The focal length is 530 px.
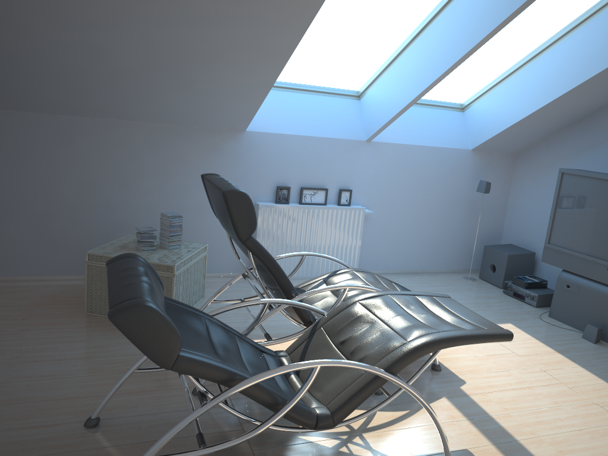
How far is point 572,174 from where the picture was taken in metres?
5.02

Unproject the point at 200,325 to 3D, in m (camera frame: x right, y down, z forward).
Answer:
(-0.52, 0.49, 2.65)

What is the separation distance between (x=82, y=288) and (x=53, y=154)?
3.99 feet

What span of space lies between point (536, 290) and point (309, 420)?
157 inches

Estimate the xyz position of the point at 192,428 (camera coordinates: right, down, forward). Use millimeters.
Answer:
(-603, 1082, 2835)

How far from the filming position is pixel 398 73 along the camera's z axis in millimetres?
5049

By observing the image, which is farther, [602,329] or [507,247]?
[507,247]

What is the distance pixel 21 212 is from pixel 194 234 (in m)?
1.53

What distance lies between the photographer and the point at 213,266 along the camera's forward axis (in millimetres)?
5368

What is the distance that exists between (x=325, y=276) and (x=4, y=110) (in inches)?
119

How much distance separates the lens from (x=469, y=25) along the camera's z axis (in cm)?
409

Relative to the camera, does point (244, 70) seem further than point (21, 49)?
Yes

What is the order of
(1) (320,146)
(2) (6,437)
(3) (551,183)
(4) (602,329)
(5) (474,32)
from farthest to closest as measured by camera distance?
1. (3) (551,183)
2. (1) (320,146)
3. (4) (602,329)
4. (5) (474,32)
5. (2) (6,437)

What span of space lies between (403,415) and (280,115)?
3.27 meters

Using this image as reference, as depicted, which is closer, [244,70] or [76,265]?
[244,70]

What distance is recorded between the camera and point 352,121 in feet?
18.6

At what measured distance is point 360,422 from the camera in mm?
3053

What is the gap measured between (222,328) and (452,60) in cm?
293

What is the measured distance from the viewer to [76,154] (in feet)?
15.3

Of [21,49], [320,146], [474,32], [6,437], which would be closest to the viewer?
[6,437]

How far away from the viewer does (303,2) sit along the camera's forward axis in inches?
133

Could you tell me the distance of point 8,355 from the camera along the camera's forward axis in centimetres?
342

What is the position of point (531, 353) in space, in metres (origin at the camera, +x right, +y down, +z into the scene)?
(1.84, 1.02, 4.27)
